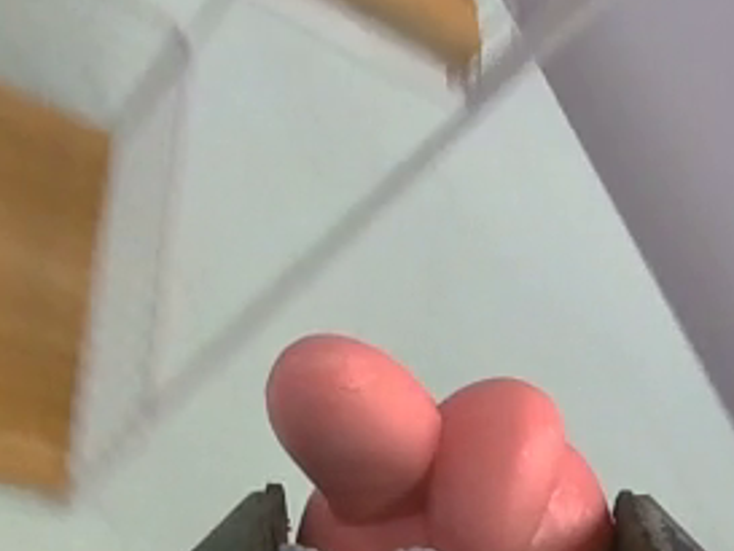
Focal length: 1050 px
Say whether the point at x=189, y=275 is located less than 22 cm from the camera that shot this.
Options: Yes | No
No
